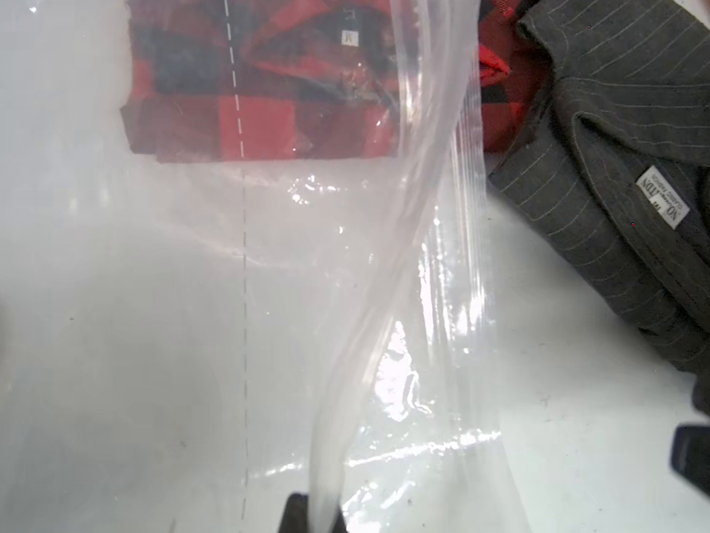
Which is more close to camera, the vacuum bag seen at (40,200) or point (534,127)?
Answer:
The vacuum bag seen at (40,200).
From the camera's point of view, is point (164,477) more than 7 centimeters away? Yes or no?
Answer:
Yes.
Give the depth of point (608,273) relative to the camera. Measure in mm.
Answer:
235 millimeters.
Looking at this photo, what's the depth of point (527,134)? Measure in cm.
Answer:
24.0 centimeters.
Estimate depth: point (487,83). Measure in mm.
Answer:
256 millimeters.
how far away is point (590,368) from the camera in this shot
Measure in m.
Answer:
0.237 meters.
